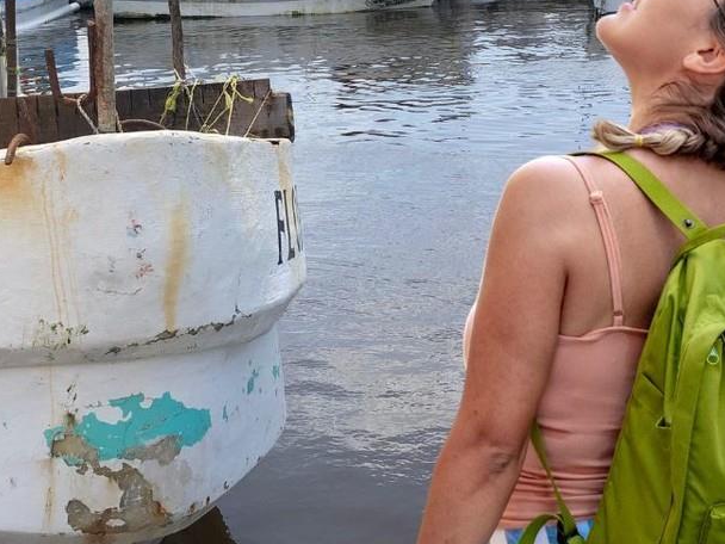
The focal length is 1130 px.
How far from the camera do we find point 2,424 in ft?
8.97

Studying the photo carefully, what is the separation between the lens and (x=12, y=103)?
3950 millimetres

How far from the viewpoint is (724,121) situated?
1457 millimetres

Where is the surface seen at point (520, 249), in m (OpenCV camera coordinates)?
(0.19, -0.03, 1.42)

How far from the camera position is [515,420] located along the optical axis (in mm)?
1490

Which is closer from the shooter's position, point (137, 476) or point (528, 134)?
point (137, 476)

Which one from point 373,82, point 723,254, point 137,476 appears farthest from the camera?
point 373,82

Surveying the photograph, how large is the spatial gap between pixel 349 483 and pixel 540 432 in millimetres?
3275

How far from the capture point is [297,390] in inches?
221

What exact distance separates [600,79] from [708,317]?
14.7 meters

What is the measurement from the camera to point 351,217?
8.74 metres

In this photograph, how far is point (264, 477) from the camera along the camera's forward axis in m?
4.80

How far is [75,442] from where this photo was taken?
2743 mm

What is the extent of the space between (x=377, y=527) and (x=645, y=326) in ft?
10.1

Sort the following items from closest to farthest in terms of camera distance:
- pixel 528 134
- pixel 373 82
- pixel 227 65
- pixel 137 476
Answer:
pixel 137 476
pixel 528 134
pixel 373 82
pixel 227 65

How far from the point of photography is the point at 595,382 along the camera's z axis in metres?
1.49

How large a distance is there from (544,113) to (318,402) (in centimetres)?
823

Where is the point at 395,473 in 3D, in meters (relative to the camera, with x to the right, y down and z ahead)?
(0.13, 0.84, 4.82)

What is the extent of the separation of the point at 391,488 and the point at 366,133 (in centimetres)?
787

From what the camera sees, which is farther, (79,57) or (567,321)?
(79,57)

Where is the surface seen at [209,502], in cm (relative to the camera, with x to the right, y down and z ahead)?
(-40, 61, 299)

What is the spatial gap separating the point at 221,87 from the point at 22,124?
765 mm

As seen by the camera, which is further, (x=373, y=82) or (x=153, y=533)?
(x=373, y=82)
